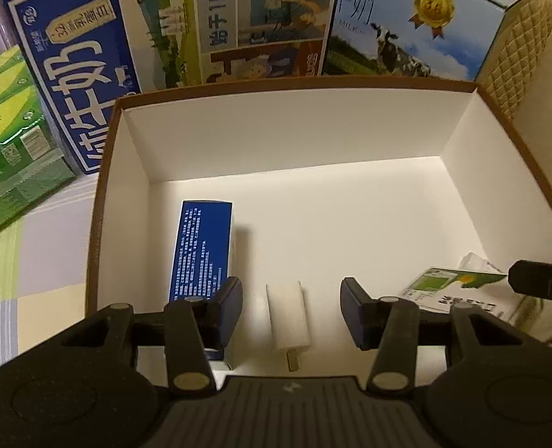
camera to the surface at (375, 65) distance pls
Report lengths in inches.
About 14.8 in.
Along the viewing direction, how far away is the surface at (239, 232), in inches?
About 12.4 in.
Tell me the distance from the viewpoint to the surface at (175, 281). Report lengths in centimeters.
About 22.0 cm.
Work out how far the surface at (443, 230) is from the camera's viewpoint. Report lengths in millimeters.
About 326 mm.
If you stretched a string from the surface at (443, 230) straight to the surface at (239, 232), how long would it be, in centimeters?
About 21.0 cm.
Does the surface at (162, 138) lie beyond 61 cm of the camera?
No.
